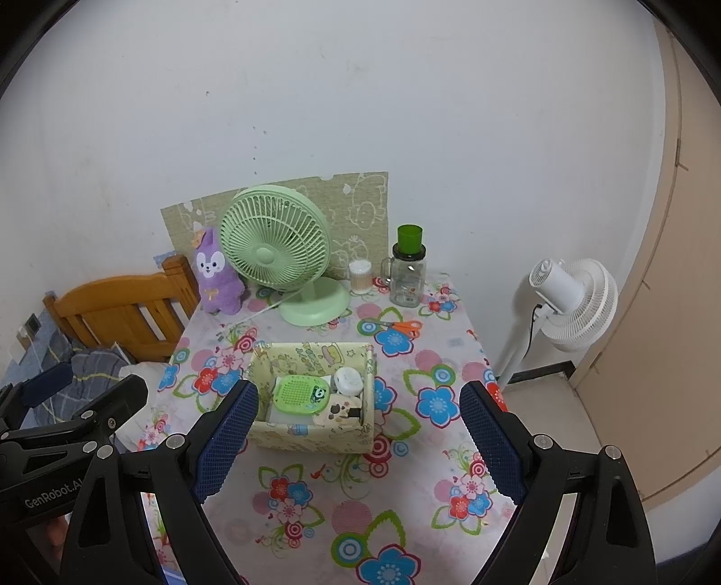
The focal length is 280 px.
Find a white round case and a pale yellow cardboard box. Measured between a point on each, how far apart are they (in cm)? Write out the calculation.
White round case: at (348, 380), depth ≈ 43.9 cm
Pale yellow cardboard box: at (311, 439), depth ≈ 34.9 cm
Gap across the image ≈ 8.0 cm
Depth gap = 43.9 − 34.9 = 9.0 cm
Total distance = √(gap across the image² + depth gap²) = √(8.0² + 9.0²) = 12.0 cm
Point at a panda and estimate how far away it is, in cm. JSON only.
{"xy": [301, 394], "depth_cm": 42.7}
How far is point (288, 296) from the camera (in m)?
0.650
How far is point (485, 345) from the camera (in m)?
1.000
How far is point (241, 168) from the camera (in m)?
0.548
